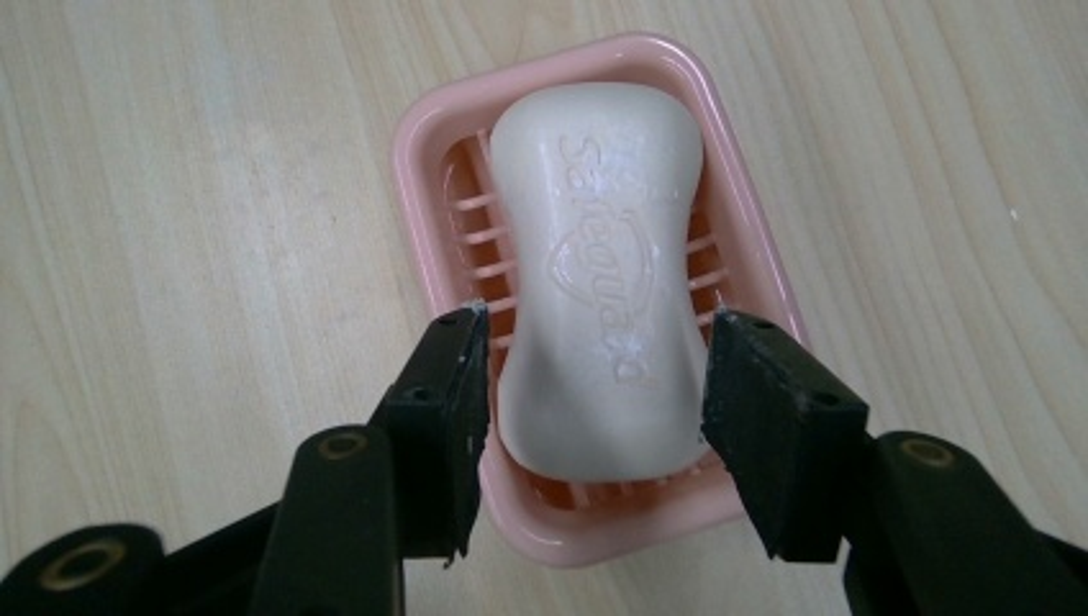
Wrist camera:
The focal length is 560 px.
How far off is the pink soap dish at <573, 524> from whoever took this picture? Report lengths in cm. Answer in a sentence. Relative to the camera, the pink soap dish at <573, 524> sits at a depth of 12.9 cm.
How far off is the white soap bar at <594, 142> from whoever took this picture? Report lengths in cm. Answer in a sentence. Relative to the camera, the white soap bar at <594, 142> sits at a depth of 12.1 cm.
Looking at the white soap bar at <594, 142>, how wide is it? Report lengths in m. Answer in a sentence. The width of the white soap bar at <594, 142> is 0.036 m.
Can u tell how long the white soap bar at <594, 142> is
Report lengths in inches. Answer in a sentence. The true length of the white soap bar at <594, 142>, not its pixel size, is 3.5 in.
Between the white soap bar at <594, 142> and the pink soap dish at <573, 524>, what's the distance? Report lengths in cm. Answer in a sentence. Taking depth into account, the white soap bar at <594, 142> and the pink soap dish at <573, 524> are 8.6 cm apart.
